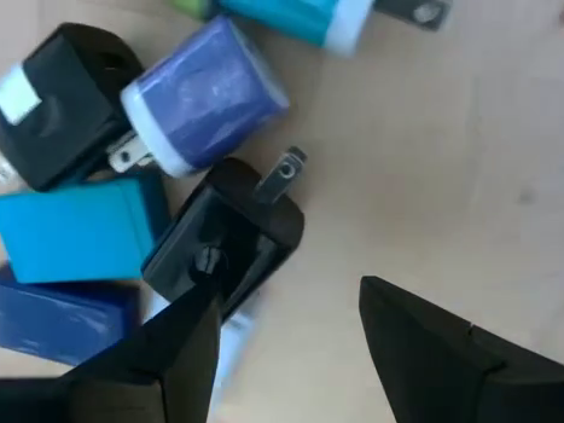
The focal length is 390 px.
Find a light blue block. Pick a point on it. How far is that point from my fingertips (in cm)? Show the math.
Where the fingertips would meet: at (289, 290), depth ≈ 11.0 cm
Light blue block: at (74, 236), depth ≈ 14.1 cm
Forward = object depth − fingertip depth = 14.1 − 11.0 = 3.1 cm
Right of the fingertips ≈ -7.5 cm
Down from the fingertips ≈ -1.4 cm
Distance = √(forward² + right² + down²) = √(3.1² + (-7.5)² + (-1.4)²) = 8.2 cm
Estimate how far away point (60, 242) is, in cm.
14.3
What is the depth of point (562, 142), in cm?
11.4
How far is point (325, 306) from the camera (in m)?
0.151
